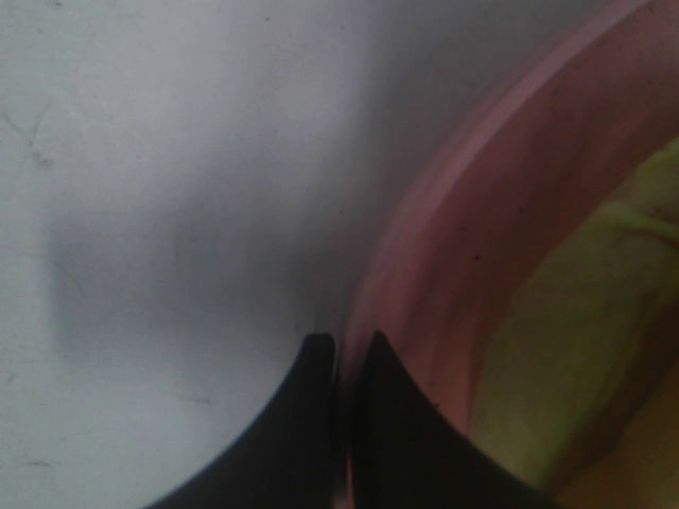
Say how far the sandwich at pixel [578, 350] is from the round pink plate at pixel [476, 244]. about 3.8 cm
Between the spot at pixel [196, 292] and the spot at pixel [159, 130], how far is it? about 3.8 cm
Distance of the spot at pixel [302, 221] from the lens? about 12.4 cm
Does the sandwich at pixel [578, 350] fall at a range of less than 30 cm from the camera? yes
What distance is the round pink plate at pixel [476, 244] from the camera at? about 12.3 cm
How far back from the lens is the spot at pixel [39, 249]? about 11.8 cm
